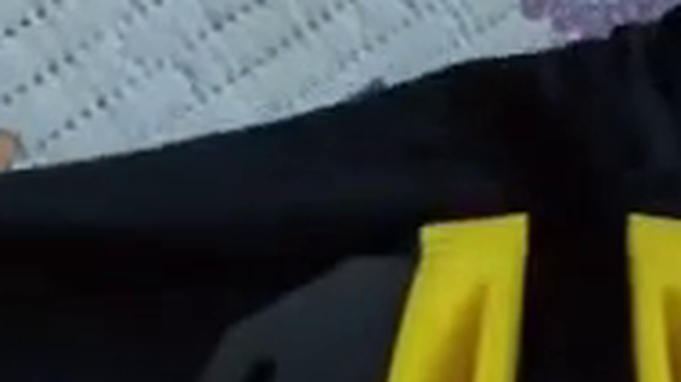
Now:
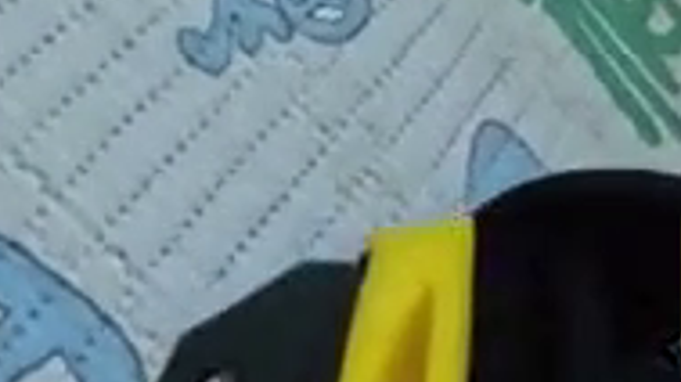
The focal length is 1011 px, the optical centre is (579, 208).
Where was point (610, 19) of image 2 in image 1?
out of view
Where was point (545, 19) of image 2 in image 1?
out of view
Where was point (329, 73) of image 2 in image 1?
out of view
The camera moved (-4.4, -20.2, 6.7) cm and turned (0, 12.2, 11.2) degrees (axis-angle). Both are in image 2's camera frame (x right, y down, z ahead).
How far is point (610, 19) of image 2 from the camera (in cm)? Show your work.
Same point in image 1: out of view, so can't triangulate
Estimated depth ~ 40.3 cm
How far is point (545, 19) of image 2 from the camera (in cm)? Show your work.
Same point in image 1: out of view, so can't triangulate
Estimated depth ~ 37.7 cm
